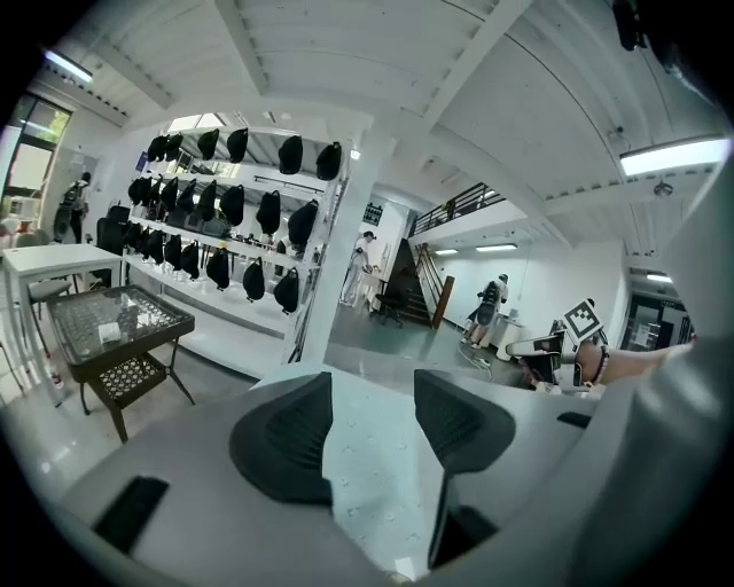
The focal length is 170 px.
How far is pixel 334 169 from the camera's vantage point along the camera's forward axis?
90.0 centimetres

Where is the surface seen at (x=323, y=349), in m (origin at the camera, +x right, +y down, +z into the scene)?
(-0.430, 0.561, 1.604)

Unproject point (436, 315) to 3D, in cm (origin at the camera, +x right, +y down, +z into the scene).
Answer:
(154.6, 56.2, 378.3)

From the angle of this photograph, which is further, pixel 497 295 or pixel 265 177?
pixel 265 177

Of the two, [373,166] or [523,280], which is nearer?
[373,166]

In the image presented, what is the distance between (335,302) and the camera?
5.122 feet

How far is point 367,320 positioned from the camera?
2915 mm

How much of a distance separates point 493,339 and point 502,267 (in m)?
1.823

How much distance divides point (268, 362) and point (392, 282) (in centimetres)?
266.4

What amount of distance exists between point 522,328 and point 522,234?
6.509ft

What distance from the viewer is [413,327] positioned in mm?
3385

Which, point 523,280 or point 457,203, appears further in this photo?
point 457,203

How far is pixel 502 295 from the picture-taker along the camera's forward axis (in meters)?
3.281

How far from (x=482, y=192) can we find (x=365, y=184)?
158.29 inches

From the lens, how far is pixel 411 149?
541.6 cm

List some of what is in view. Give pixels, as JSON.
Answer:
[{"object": "cloth", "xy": [374, 470]}]

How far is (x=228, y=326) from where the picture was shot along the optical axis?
4.885 ft

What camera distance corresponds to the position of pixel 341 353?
5.788 feet
